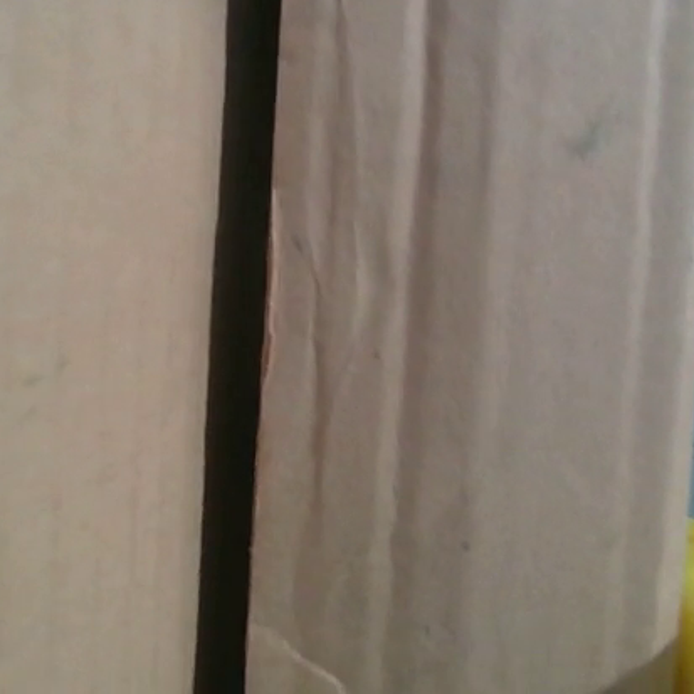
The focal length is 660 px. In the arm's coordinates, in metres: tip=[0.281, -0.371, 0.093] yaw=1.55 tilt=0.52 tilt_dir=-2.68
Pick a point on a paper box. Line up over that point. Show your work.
Paper box: at (471, 308)
Where the gripper would land: (353, 539)
Offset right in the picture: about 0.019 m
Offset up in the picture: about 0.033 m
Picture right, in the arm's axes = (cos(yaw), sin(yaw)) = (cos(1.55), sin(1.55)) = (0.021, 1.000)
Picture up, in the arm's axes = (-sin(yaw), cos(yaw)) = (-1.000, 0.021)
Move = offset right * picture right + offset up * picture up = 0.019 * (0.021, 1.000) + 0.033 * (-1.000, 0.021) = (-0.033, 0.020) m
Goal = tip + move = (0.281, -0.371) + (-0.033, 0.020) = (0.248, -0.351) m
Length of the move = sqrt((-0.033)^2 + 0.020^2) = 0.039 m
Already lined up (within 0.02 m)? 0.039 >= 0.02, so no
